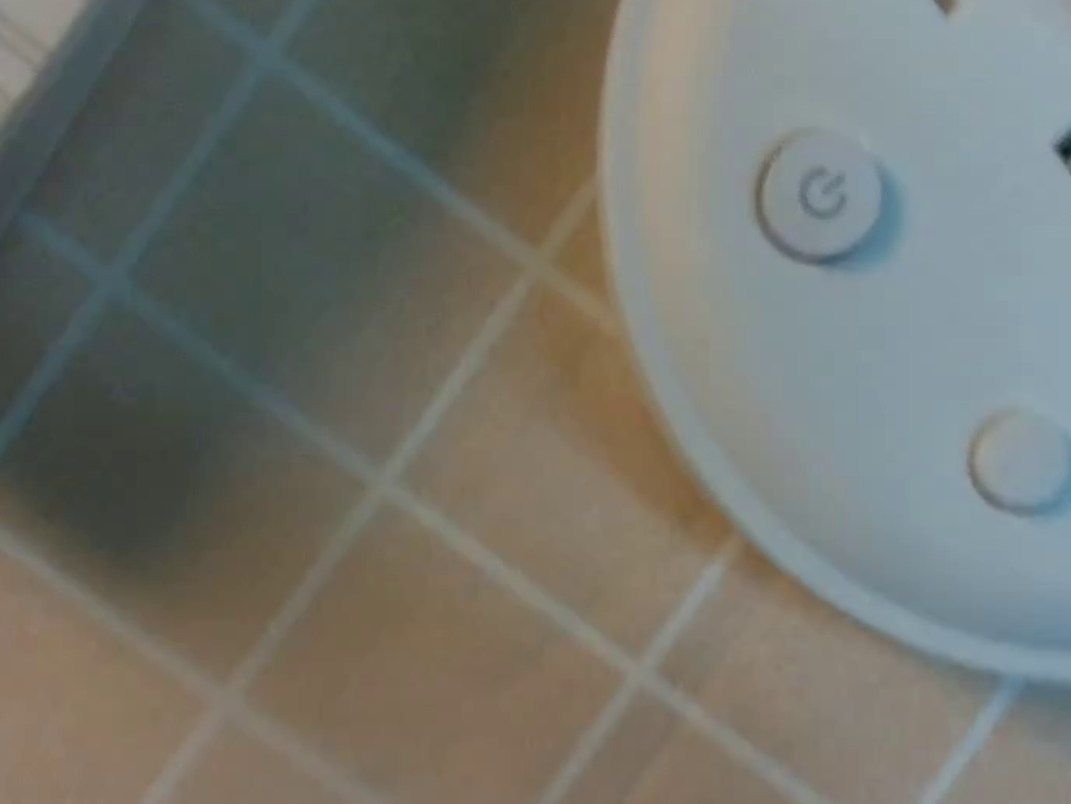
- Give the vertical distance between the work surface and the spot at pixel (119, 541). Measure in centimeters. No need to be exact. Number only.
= 0
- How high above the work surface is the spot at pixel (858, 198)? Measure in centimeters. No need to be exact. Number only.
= 3
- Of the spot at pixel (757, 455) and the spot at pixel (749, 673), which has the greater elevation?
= spot at pixel (757, 455)
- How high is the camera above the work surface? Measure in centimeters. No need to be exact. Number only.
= 21
